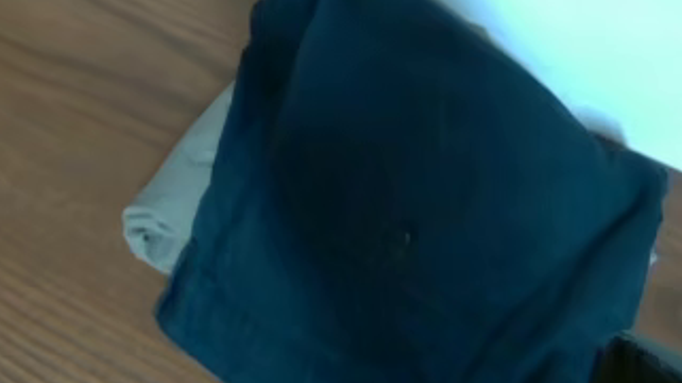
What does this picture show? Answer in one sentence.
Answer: It shows a dark blue piece of fabric lying over a pale grey cloth on a brown wood-grain surface, with something white at the upper right.
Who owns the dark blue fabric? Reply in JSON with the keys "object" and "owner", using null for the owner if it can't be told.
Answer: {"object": "dark blue fabric", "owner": null}
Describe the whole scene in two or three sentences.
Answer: A dark blue piece of fabric lies spread over a brown wood-grain surface, covering much of the view. A pale grey rolled or folded cloth sticks out from under its left side, and something bright white is at the upper right. A small part of a dark object shows at the lower right corner.
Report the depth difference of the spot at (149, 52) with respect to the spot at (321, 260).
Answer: By about 10.9 cm.
